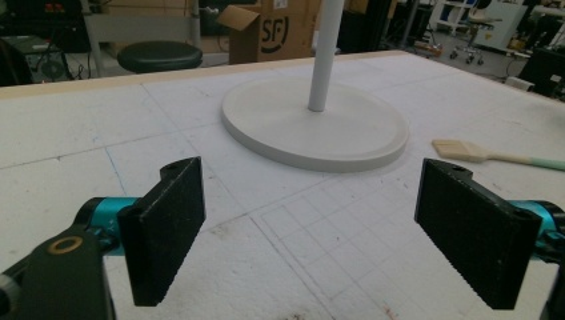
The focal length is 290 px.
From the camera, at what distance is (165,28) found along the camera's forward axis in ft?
5.845

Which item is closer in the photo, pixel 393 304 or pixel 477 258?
pixel 477 258

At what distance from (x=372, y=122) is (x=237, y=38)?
1692mm

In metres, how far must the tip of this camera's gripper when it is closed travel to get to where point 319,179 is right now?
0.131

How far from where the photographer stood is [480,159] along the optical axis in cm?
29.6

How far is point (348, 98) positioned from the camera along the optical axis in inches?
14.58

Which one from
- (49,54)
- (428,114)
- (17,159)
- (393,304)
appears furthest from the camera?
(49,54)

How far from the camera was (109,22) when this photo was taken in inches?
62.85

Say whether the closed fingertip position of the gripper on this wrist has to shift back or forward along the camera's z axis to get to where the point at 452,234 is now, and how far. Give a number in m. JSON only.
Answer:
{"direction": "back", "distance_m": 0.029}

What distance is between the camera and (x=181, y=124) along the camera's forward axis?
289mm

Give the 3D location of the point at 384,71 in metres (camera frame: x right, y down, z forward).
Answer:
(0.188, -0.165, 0.534)

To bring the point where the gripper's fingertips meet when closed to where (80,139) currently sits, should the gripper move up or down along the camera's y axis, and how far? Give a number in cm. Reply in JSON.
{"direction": "up", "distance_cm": 2.6}

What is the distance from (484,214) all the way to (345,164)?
7.10 inches

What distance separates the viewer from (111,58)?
2.198m

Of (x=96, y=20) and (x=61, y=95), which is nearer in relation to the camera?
(x=61, y=95)

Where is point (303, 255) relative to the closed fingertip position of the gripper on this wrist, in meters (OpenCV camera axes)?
(0.003, 0.051, 0.065)

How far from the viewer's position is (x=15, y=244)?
0.160 metres

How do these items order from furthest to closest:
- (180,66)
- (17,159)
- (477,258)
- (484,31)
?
(484,31), (180,66), (17,159), (477,258)

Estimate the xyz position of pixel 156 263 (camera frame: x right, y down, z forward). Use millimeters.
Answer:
(-31, 25, 70)

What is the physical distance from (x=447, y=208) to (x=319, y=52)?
24.1cm

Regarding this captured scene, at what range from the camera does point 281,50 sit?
1.858 m

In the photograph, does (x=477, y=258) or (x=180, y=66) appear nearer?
(x=477, y=258)

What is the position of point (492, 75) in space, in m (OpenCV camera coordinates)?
(2.413, -0.977, 3.299)

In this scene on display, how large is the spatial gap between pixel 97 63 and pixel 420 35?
390.5 cm

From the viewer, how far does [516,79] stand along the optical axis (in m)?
2.700

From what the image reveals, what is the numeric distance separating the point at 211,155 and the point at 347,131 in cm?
13.8

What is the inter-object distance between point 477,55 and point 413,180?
15.471ft
